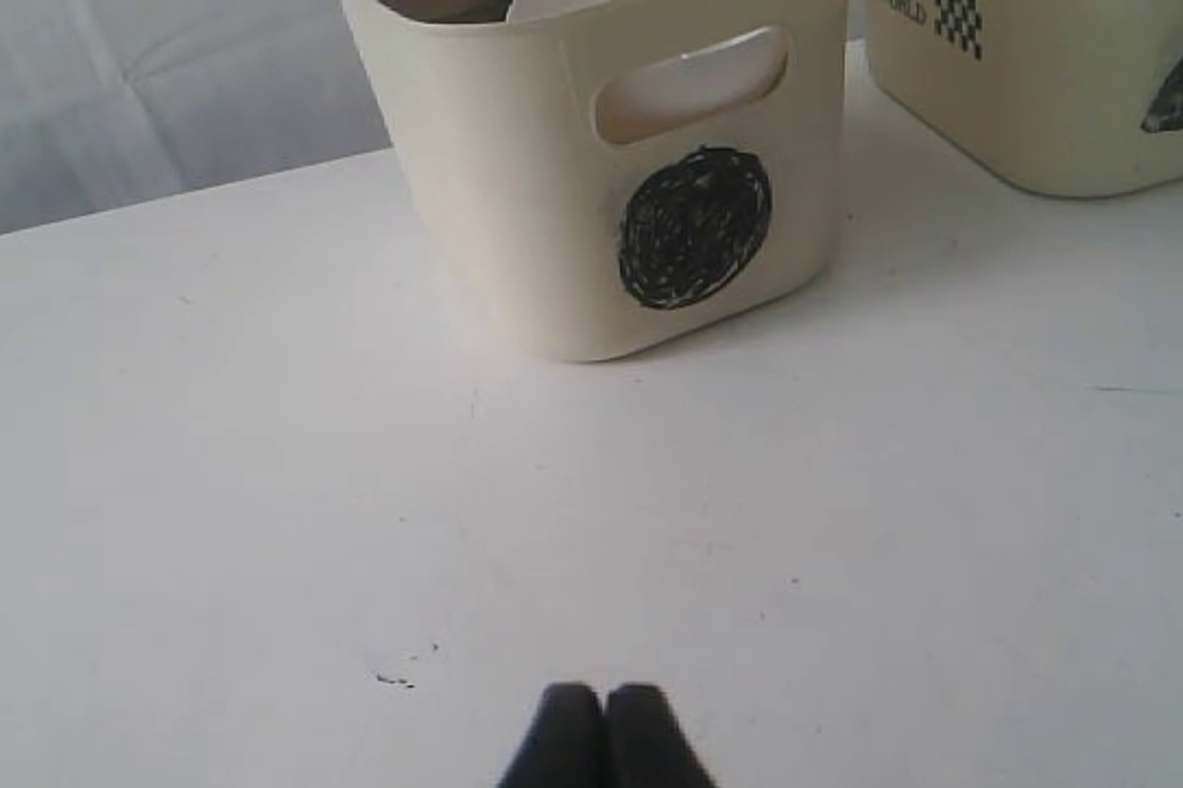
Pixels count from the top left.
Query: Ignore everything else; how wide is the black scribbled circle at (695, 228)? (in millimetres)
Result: 69 millimetres
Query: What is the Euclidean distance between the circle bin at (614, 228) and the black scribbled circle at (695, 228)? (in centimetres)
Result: 3.6 centimetres
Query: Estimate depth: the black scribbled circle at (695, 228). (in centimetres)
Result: 43.2 centimetres
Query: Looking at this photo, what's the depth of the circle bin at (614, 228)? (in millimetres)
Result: 417 millimetres
